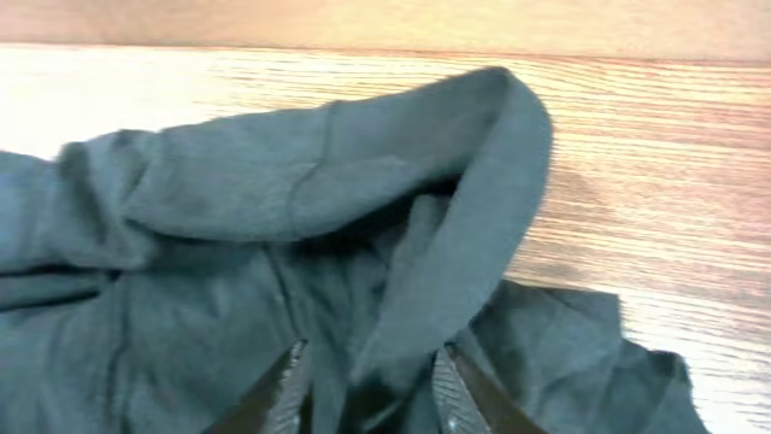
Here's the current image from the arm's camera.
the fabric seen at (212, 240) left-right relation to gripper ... left
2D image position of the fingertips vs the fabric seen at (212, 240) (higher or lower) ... lower
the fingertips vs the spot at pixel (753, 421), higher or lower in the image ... higher
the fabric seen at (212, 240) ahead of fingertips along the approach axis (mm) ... 56
